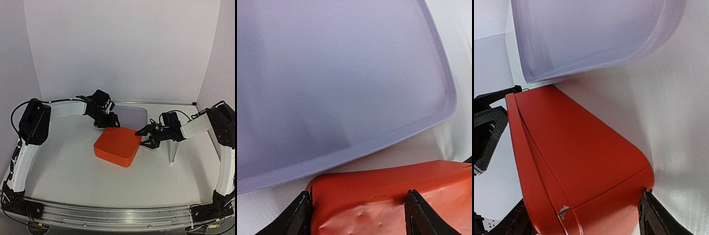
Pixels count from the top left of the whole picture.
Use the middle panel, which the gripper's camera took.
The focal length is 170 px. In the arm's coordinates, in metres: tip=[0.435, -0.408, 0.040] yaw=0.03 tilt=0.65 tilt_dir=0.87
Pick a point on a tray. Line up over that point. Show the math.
Tray: pixel (330, 73)
Spot straight below the gripper: (358, 201)
Offset right in the image ≈ -0.006 m
Offset up in the image ≈ 0.085 m
Image right, in the arm's axes = (cos(yaw), sin(yaw)) = (cos(0.03), sin(0.03)) = (1.000, 0.030)
Image up, in the arm's axes = (-sin(yaw), cos(yaw)) = (-0.030, 1.000)
Move = offset right · image right + offset up · image up = -0.006 · (1.000, 0.030) + 0.085 · (-0.030, 1.000) = (-0.009, 0.085) m
Goal = tip + move = (0.435, -0.408) + (-0.009, 0.085) = (0.426, -0.323) m
Length of the move = √((-0.009)² + 0.085²) = 0.085 m
Lined up already (within 0.02 m)? 0.085 ≥ 0.02, so no
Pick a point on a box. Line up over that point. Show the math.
Box: pixel (393, 196)
Spot straight below the gripper: (358, 201)
Offset right in the image ≈ 0.016 m
Offset up in the image ≈ 0.005 m
Image right, in the arm's axes = (cos(yaw), sin(yaw)) = (cos(0.03), sin(0.03)) = (1.000, 0.030)
Image up, in the arm's axes = (-sin(yaw), cos(yaw)) = (-0.030, 1.000)
Move = offset right · image right + offset up · image up = 0.016 · (1.000, 0.030) + 0.005 · (-0.030, 1.000) = (0.016, 0.005) m
Goal = tip + move = (0.435, -0.408) + (0.016, 0.005) = (0.451, -0.403) m
Length of the move = √(0.016² + 0.005²) = 0.017 m
Lined up already (within 0.02 m)? 0.017 < 0.02, so yes
